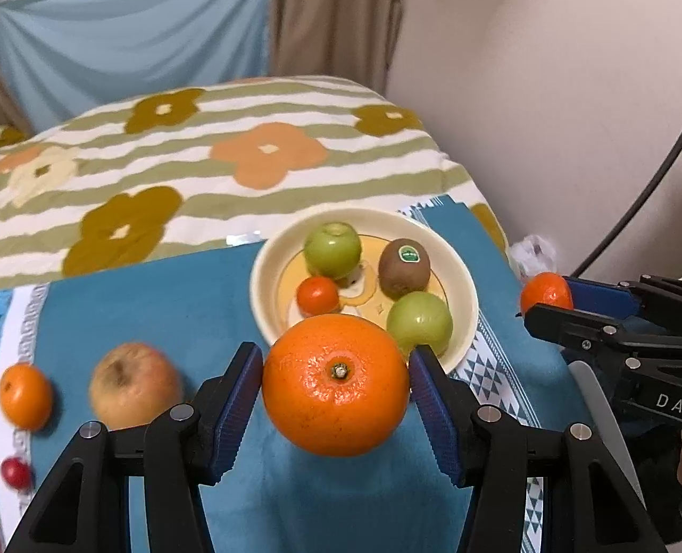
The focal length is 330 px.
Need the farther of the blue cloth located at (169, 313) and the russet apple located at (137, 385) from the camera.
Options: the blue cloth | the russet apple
the blue cloth

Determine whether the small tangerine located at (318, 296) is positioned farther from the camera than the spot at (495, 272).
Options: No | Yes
No

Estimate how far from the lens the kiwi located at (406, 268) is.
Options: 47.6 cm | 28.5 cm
28.5 cm

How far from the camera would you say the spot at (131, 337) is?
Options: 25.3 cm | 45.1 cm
25.3 cm

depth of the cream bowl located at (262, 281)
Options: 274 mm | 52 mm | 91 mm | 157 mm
274 mm

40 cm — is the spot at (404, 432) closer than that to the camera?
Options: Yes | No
Yes

